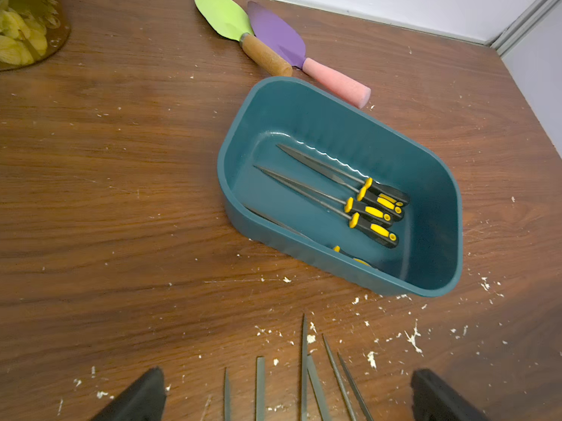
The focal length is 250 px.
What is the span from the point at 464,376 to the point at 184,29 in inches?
20.61

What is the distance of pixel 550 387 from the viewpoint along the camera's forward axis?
0.973 ft

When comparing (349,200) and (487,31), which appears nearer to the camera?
(349,200)

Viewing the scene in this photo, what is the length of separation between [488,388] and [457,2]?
2.134ft

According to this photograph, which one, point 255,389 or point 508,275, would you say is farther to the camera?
point 508,275

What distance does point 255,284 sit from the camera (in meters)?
0.244

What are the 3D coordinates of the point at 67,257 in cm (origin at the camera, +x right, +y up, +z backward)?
(-17.7, -3.7, -21.1)

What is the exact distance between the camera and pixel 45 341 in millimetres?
184

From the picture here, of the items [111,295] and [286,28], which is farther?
[286,28]

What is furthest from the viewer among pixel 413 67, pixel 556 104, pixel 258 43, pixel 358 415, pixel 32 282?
pixel 556 104

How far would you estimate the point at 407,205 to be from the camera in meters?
0.325

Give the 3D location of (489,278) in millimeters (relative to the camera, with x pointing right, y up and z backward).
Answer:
(285, -87, -337)

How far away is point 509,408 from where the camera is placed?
0.269 metres

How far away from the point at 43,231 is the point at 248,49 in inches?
11.87

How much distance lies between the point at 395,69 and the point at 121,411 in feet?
1.809

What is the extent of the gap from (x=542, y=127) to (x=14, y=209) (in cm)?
87.4

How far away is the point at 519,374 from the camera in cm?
29.0

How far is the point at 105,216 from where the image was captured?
0.232 m

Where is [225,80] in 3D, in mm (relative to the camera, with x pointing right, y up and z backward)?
(-71, 154, -338)

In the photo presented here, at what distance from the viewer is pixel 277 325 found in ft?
0.768

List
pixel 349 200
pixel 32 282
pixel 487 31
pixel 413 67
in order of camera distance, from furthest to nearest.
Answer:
pixel 487 31 > pixel 413 67 > pixel 349 200 > pixel 32 282

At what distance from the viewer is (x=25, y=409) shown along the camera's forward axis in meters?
0.166

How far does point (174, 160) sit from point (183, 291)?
0.426 feet
